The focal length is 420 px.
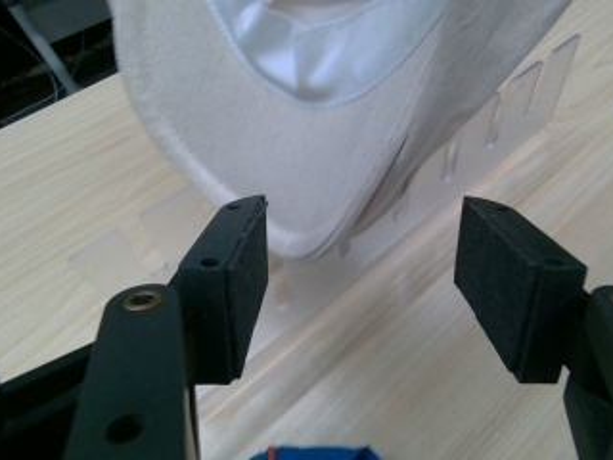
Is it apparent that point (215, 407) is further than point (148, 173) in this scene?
No

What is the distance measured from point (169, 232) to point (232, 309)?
14.5 centimetres

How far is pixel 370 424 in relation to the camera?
0.189 meters

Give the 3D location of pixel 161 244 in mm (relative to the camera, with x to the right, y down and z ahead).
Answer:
(-73, 7, 217)

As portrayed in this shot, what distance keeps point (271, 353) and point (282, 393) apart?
0.022 meters

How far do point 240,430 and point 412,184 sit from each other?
146 mm

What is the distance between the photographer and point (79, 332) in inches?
9.76

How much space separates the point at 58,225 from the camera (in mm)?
306

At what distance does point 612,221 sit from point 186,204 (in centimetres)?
23.8

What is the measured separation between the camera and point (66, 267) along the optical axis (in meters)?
0.280

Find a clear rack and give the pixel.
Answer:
(504, 106)

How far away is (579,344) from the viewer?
7.3 centimetres

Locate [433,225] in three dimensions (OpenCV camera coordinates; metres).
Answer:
(0.078, -0.003, 0.248)

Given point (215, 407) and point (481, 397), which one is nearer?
point (481, 397)

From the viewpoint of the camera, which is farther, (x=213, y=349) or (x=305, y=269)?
(x=305, y=269)

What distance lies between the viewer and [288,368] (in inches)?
8.33

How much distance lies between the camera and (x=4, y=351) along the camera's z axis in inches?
9.80

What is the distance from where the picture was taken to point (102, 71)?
1.763 m
